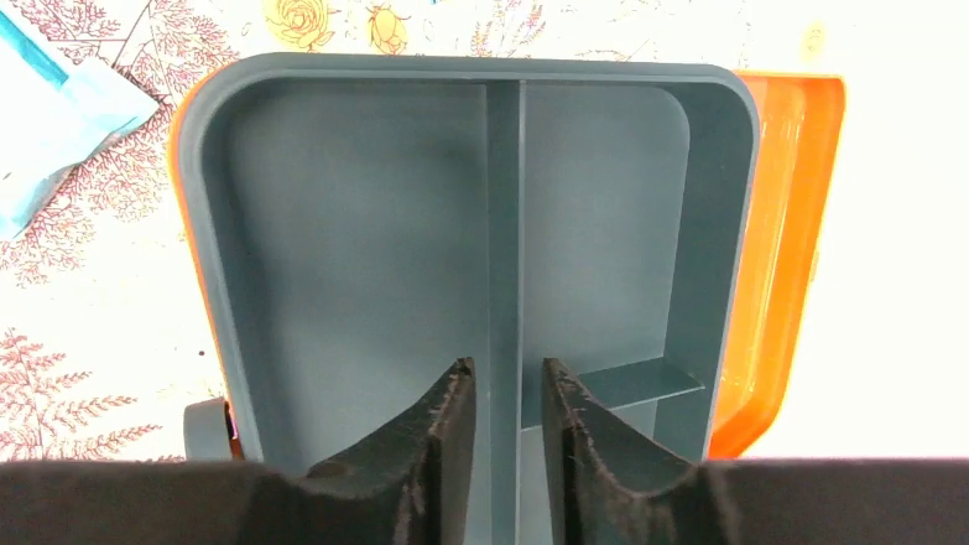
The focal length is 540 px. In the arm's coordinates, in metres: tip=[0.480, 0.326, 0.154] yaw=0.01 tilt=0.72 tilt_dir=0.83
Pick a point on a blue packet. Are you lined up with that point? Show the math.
Blue packet: at (62, 108)
Spot straight below the gripper: (459, 330)
Error right in the picture: about -0.102 m
Error up in the picture: about 0.069 m
Picture right, in the arm's axes = (cos(yaw), sin(yaw)) = (cos(0.01), sin(0.01)) = (1.000, 0.010)
Picture up, in the arm's axes = (-sin(yaw), cos(yaw)) = (-0.010, 1.000)
Move = error right * picture right + error up * picture up = -0.102 * (1.000, 0.010) + 0.069 * (-0.010, 1.000) = (-0.103, 0.068) m
Goal = tip + move = (0.480, 0.326) + (-0.103, 0.068) = (0.377, 0.394) m
Length of the move = sqrt((-0.103)^2 + 0.068^2) = 0.123 m
Lined up (within 0.02 m)? 0.123 >= 0.02, so no
